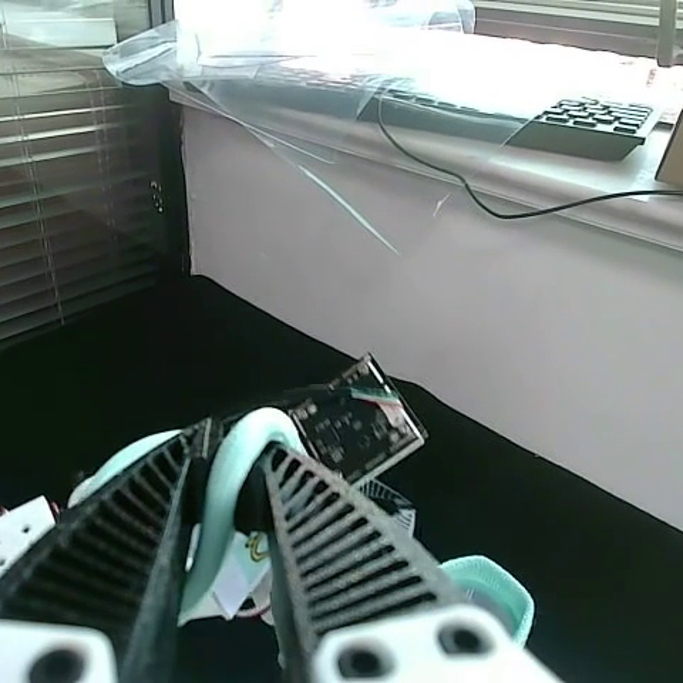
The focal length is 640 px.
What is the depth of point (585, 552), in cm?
52.4
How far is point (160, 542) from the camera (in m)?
0.10
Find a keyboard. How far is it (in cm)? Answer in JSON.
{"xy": [581, 125], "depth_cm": 48.4}
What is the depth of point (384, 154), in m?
0.58
